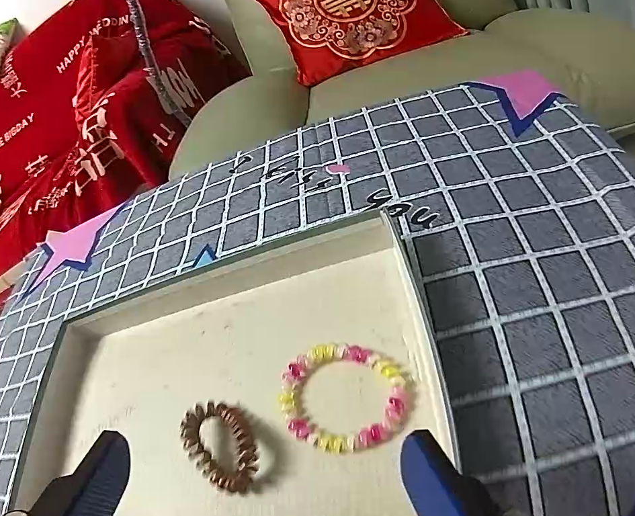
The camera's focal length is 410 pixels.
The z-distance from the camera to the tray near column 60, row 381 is 0.286 m.
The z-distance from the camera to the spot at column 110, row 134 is 0.806 m.
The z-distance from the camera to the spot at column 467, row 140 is 0.353 m.
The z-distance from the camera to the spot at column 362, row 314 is 0.256 m.
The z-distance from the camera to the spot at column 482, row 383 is 0.198 m.
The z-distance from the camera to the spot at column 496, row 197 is 0.292 m.
